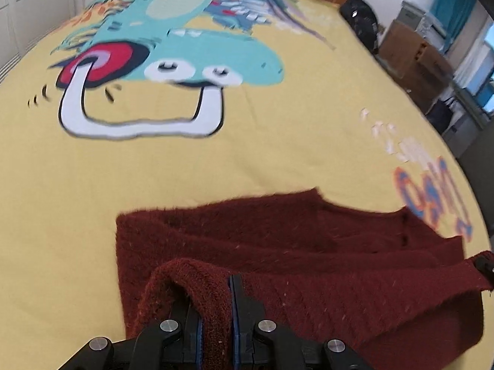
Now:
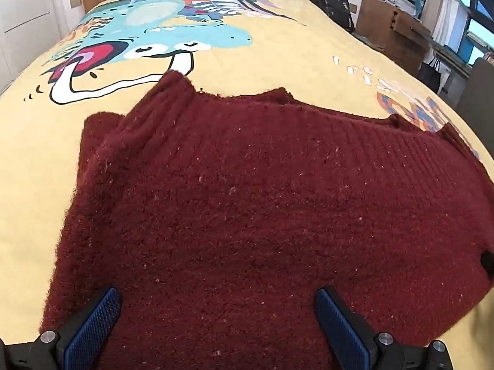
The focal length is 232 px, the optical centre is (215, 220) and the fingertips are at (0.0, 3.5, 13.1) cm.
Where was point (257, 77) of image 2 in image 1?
[289, 142]
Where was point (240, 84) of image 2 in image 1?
[273, 154]
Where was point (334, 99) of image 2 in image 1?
[357, 181]
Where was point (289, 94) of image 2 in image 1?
[319, 195]
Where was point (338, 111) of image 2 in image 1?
[357, 209]
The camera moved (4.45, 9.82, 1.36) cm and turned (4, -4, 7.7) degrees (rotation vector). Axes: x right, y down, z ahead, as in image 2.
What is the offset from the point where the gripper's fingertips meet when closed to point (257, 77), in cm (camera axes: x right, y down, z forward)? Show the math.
Same point in image 1: (289, 142)
Lens distortion: too large to triangulate
Estimated depth: about 25.7 cm
Right of the camera: about 5.5 cm
Down from the camera: about -18.9 cm
Offset = (right, down, depth) - fingertips = (5.5, -18.9, 25.7) - (0.0, 3.5, 13.1) = (5.5, -22.4, 12.6) cm
Between the fingers? no
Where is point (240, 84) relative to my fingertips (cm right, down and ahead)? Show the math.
Same point in image 1: (273, 154)
Lens distortion: too large to triangulate
Estimated depth: about 24.3 cm
Right of the camera: about 3.1 cm
Down from the camera: about -16.5 cm
Offset = (right, down, depth) - fingertips = (3.1, -16.5, 24.3) - (0.0, 3.5, 13.1) = (3.1, -20.0, 11.2) cm
Between the fingers? no
